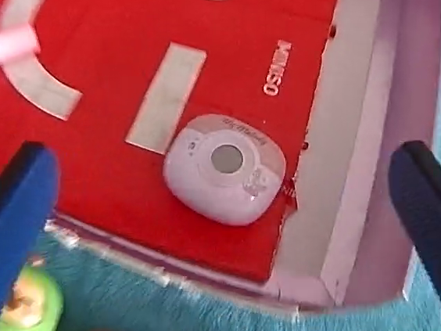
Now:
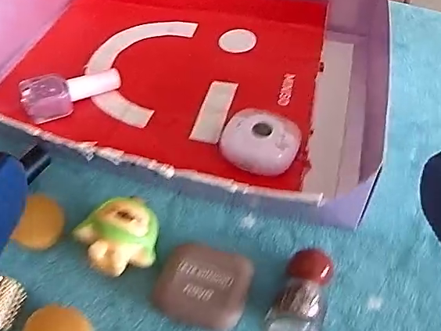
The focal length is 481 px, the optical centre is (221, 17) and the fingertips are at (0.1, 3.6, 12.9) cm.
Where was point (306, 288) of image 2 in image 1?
out of view
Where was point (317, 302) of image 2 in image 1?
out of view
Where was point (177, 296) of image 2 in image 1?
out of view
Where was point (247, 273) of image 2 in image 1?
out of view
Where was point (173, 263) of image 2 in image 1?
out of view
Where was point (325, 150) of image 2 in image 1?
[320, 180]
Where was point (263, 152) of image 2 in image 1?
[226, 194]
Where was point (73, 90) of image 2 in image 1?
out of view
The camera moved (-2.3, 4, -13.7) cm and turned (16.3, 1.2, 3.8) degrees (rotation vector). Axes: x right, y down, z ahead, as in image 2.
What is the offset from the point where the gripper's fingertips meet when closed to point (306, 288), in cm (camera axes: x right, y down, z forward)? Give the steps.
In image 1: out of view, so can't triangulate
Depth ≈ 21.8 cm
Right of the camera ≈ 4.4 cm
Down from the camera ≈ 14.0 cm
From the fingertips = (right, down, depth) - fingertips = (4.4, 14.0, 21.8) - (0.1, 3.6, 12.9) = (4.3, 10.4, 8.9) cm
Between the fingers? no
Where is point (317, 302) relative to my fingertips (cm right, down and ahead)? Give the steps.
In image 1: out of view, so can't triangulate
Depth ≈ 21.2 cm
Right of the camera ≈ 4.9 cm
Down from the camera ≈ 14.6 cm
From the fingertips = (right, down, depth) - fingertips = (4.9, 14.6, 21.2) - (0.1, 3.6, 12.9) = (4.8, 11.0, 8.3) cm
Between the fingers? no
